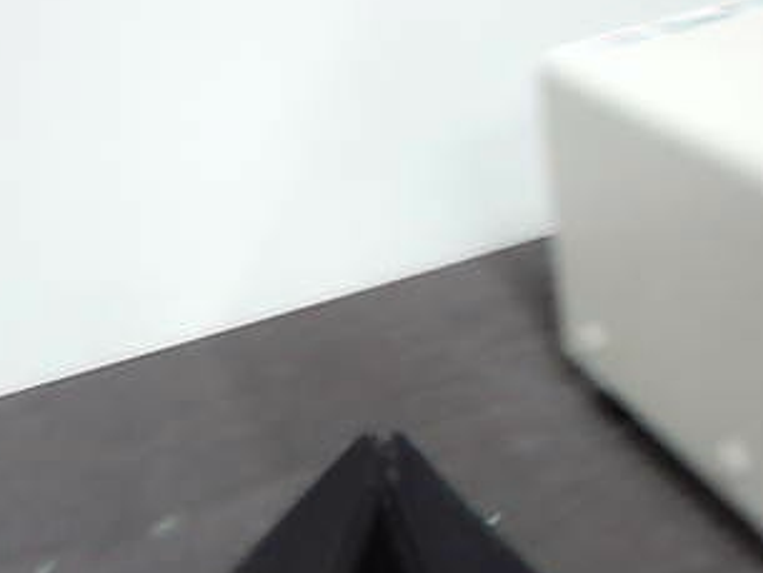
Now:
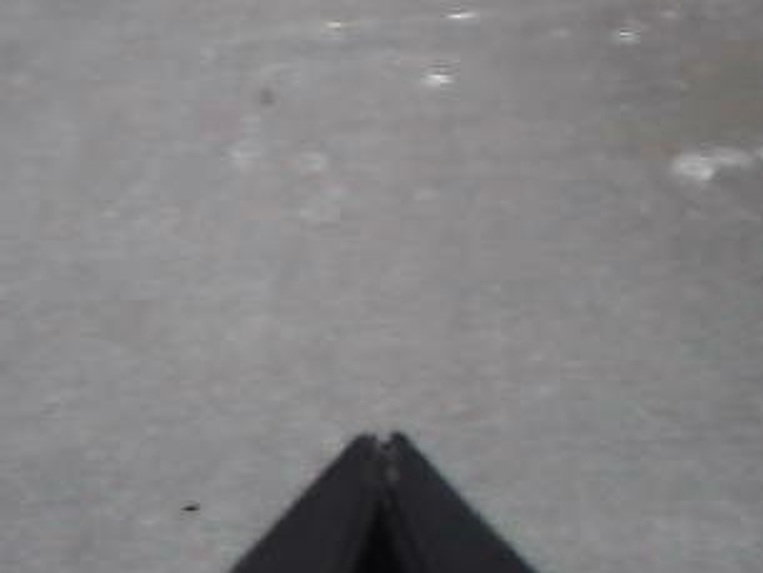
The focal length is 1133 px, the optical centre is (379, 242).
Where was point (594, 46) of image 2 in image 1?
hidden
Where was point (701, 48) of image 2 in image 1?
hidden
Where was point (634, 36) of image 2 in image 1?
hidden
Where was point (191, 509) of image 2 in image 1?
out of view
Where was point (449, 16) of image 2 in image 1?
[151, 525]
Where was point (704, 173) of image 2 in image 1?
out of view
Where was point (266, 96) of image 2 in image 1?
out of view
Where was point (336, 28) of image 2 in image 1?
out of view
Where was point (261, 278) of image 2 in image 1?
out of view
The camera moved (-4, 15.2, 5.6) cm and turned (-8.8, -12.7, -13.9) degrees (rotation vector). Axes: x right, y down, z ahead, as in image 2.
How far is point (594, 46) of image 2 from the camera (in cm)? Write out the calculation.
In image 1: hidden, so can't triangulate
Estimated depth ≈ 53.2 cm
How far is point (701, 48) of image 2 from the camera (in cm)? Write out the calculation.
In image 1: hidden, so can't triangulate
Estimated depth ≈ 52.4 cm
